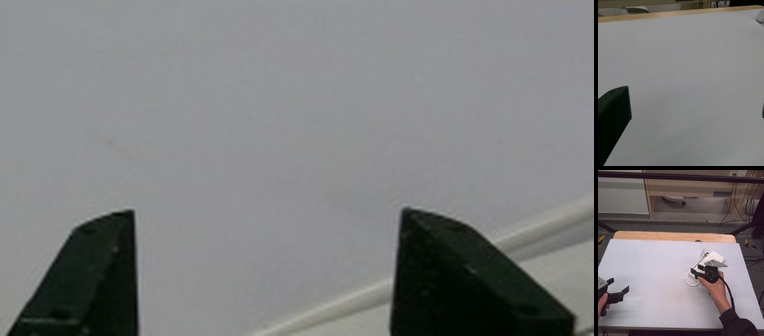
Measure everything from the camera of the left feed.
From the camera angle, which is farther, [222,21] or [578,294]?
[222,21]

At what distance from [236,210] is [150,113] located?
0.073m

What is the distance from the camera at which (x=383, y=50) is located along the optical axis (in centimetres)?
27.3

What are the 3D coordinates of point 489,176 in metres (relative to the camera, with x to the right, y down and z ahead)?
(0.061, 0.003, 0.211)

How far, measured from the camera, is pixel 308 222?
20.2cm

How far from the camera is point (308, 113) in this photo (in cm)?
24.5

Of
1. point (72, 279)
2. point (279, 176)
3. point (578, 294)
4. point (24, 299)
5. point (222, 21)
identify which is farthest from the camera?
point (222, 21)

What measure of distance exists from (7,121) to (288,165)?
131mm

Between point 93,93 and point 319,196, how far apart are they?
123mm

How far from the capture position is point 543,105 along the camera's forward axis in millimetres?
235

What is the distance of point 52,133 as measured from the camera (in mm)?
253

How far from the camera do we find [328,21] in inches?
11.61

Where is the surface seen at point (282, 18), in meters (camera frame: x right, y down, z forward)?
(-0.008, -0.070, 0.303)

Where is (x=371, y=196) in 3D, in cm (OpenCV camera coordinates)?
(2.4, 1.0, 20.9)

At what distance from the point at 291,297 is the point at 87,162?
10.5 centimetres

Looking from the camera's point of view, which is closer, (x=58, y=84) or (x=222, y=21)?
(x=58, y=84)

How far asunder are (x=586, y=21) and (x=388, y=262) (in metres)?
0.148

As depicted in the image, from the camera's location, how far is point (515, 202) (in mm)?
201

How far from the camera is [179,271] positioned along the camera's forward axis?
19.1 cm

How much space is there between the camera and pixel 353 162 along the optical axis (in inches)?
8.75

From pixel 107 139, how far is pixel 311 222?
0.096m

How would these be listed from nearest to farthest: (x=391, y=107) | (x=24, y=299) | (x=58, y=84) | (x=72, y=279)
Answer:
(x=72, y=279)
(x=24, y=299)
(x=391, y=107)
(x=58, y=84)

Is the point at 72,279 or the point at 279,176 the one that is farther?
the point at 279,176
